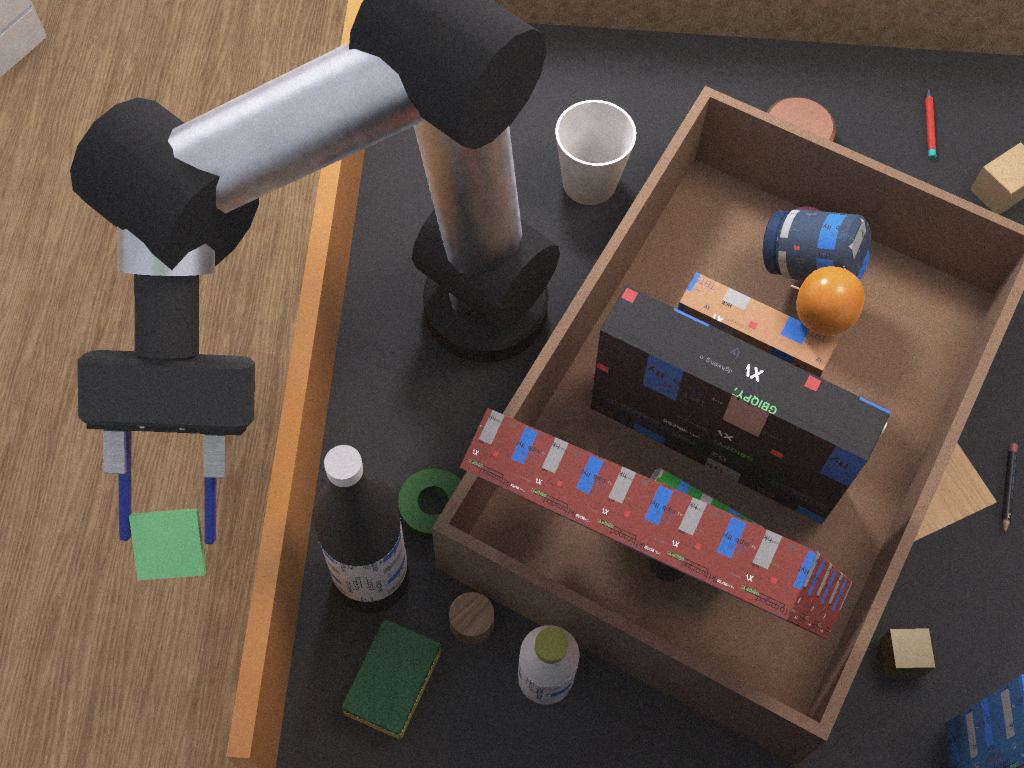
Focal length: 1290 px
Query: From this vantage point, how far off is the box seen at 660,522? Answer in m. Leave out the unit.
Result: 1.02
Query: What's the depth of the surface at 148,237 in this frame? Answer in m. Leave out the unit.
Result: 1.05
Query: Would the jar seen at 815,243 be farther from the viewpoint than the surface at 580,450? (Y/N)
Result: Y
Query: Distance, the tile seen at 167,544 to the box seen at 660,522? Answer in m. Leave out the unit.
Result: 0.44
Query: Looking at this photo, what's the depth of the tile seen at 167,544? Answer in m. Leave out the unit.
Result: 1.14
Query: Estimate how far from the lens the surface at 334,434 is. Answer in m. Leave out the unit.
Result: 1.38
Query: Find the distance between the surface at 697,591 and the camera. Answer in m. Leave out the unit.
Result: 1.31
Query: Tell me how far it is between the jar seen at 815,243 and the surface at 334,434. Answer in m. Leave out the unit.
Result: 0.55
